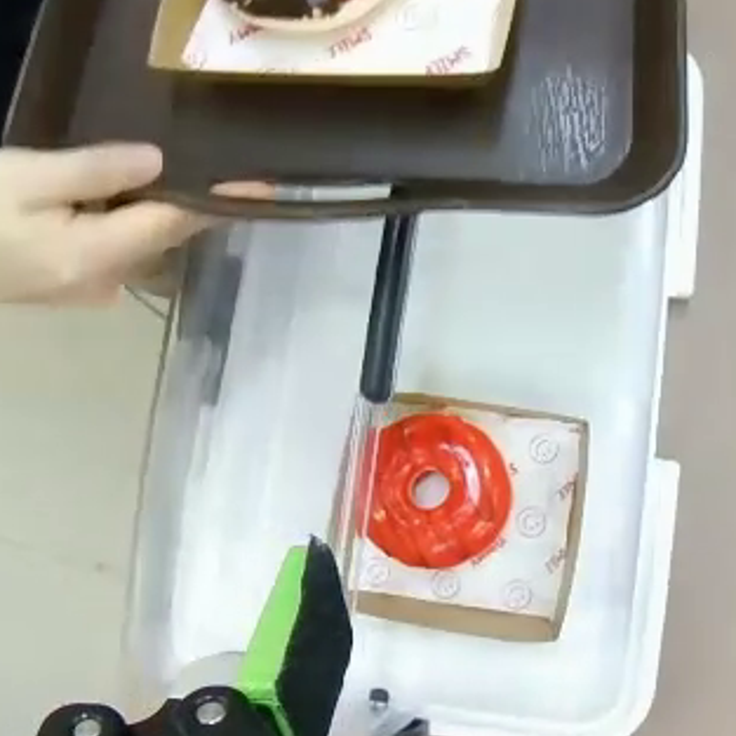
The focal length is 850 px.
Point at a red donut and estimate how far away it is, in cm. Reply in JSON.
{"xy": [440, 537], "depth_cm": 47.4}
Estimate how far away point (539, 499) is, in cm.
50.3
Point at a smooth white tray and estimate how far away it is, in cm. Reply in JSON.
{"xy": [534, 313], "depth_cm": 53.1}
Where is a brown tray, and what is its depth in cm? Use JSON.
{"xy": [577, 125], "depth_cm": 33.1}
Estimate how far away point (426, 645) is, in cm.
48.7
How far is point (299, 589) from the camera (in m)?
0.118
